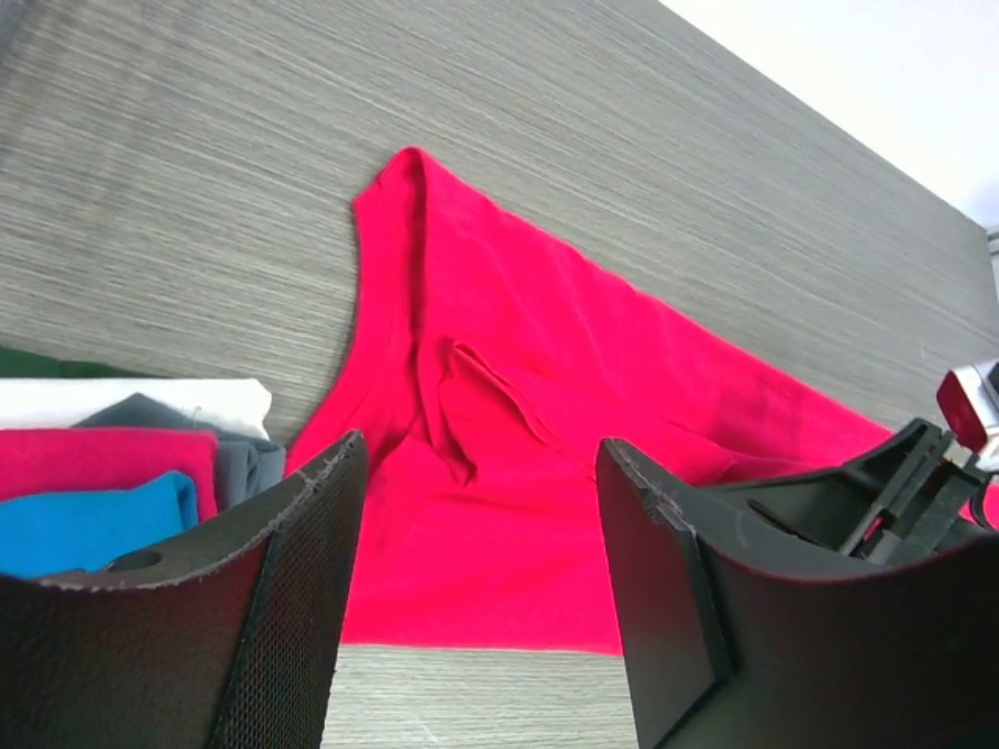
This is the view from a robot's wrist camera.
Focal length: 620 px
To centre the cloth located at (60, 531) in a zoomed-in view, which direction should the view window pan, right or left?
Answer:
left
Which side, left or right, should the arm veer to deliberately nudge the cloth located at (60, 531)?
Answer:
left
